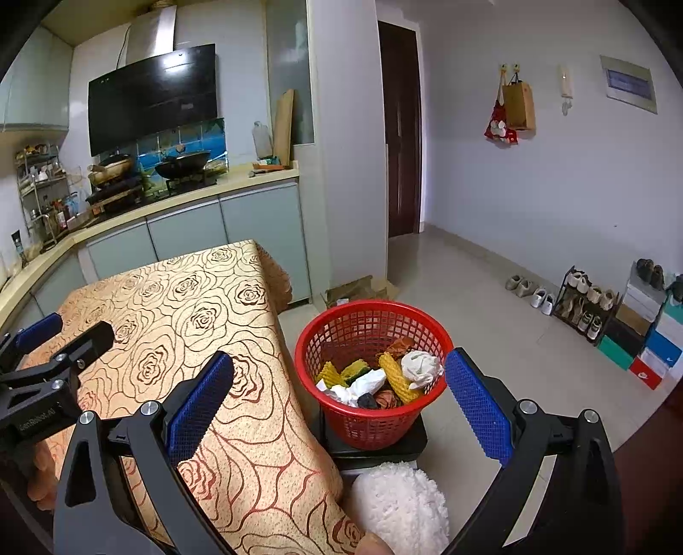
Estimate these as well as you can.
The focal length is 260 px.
Where in the image can you see a cardboard box?

column 359, row 290

Point column 324, row 488 vs point column 278, row 327: is the first one farther from the camera?

No.

Point column 418, row 111 to point column 302, row 181, how far?

1537 mm.

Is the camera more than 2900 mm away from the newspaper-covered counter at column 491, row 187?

Not in the image.

